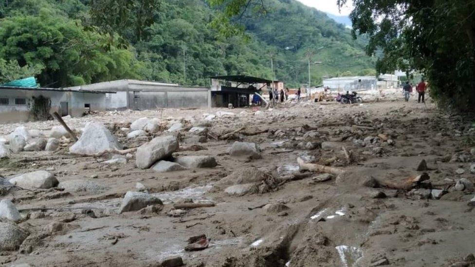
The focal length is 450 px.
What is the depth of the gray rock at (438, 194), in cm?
472.3
